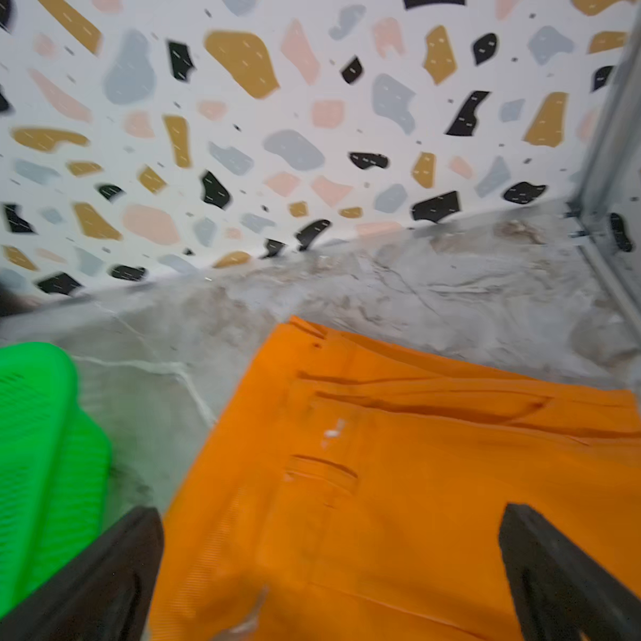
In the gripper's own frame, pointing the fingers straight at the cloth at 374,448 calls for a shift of 1 inch right and 4 inches down.
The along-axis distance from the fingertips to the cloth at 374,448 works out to 5 inches.
